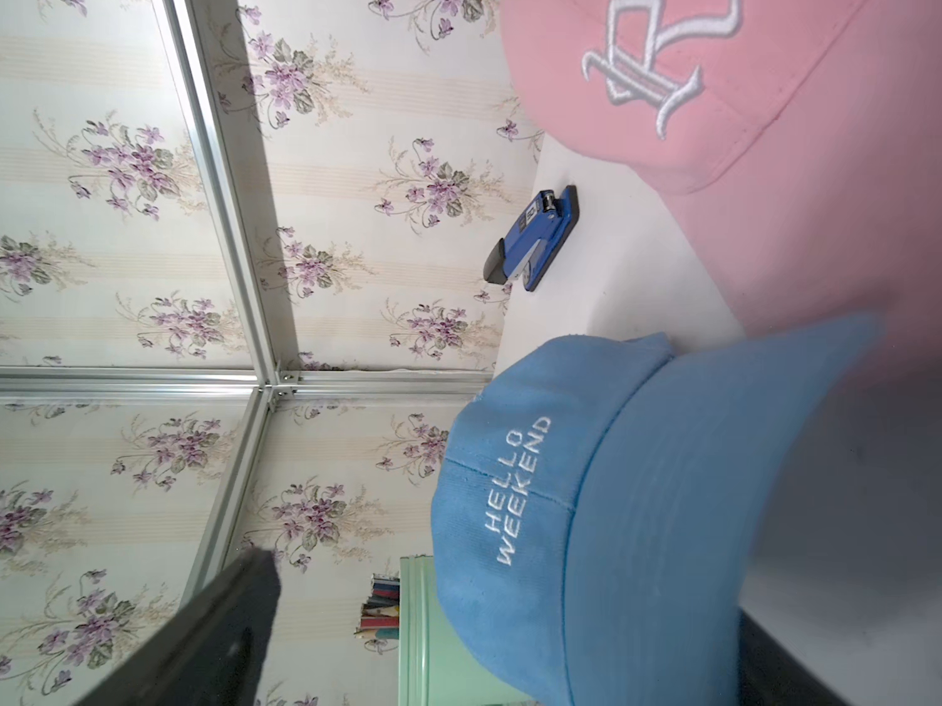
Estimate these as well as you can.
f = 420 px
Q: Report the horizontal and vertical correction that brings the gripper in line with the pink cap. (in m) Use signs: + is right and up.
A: [0.103, 0.086]
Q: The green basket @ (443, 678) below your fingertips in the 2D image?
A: yes
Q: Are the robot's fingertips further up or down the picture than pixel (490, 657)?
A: up
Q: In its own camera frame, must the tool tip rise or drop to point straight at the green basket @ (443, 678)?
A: down
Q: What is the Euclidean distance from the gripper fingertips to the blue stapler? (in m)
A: 0.371
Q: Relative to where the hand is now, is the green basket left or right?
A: left
